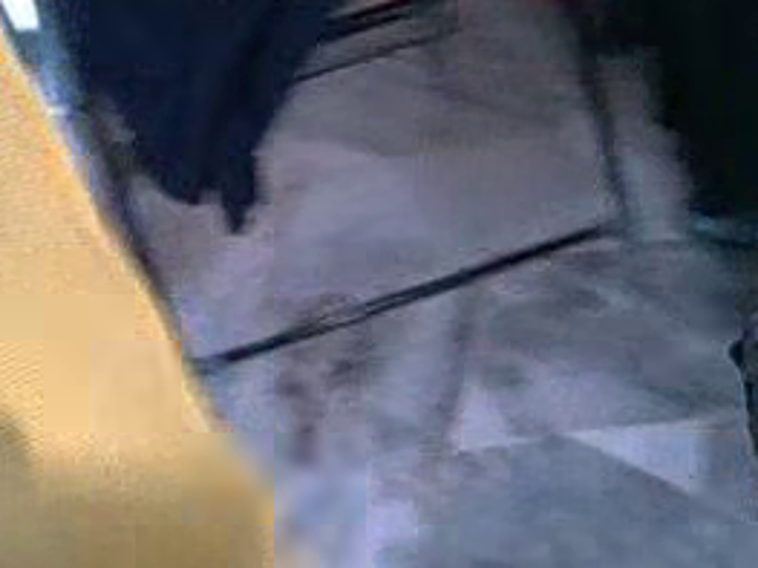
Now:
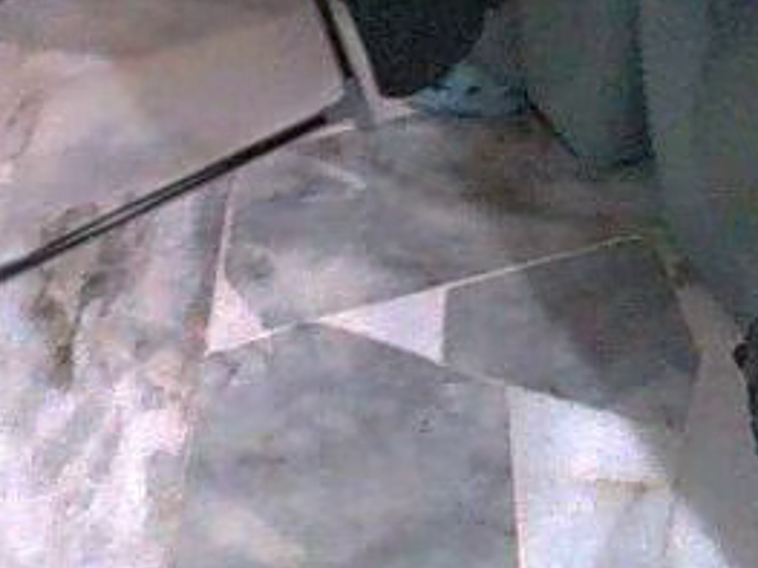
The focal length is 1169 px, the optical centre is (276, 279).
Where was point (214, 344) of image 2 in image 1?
[461, 445]
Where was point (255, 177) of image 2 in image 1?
[512, 284]
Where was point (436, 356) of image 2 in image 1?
[693, 489]
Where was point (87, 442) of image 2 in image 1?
[324, 526]
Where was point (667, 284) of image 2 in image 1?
out of view
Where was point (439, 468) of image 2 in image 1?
out of view
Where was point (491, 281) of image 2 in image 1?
out of view
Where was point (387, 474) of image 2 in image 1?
out of view
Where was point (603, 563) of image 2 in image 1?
out of view
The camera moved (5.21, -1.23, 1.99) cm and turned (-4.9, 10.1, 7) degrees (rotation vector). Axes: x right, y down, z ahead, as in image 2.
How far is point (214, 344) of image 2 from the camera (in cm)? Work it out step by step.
In image 1: (461, 445)
Lens distortion: small
With the camera's turn undone = (461, 445) rotated by (4.9, -10.1, -7) degrees = (266, 332)
Parallax in x = 266 - 214 = 52 px
Pixels from centre = 266 - 276 = -10 px
Depth = (focal length · move right - pixels from centre · move ahead) / parallax = (1169 · 5.21 - (-10) · 1.99) / 52 = (6090.49 - (-19.9)) / 52 = 6110.39 / 52 = 117.5 cm
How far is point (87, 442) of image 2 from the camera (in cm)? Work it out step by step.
In image 1: (324, 526)
Lens distortion: small
With the camera's turn undone = (324, 526) rotated by (4.9, -10.1, -7) degrees = (142, 429)
Parallax in x = 142 - 87 = 55 px
Pixels from centre = 142 - 276 = -134 px
Depth = (focal length · move right - pixels from centre · move ahead) / parallax = (1169 · 5.21 - (-134) · 1.99) / 55 = (6090.49 - (-266.66)) / 55 = 6357.15 / 55 = 115.6 cm
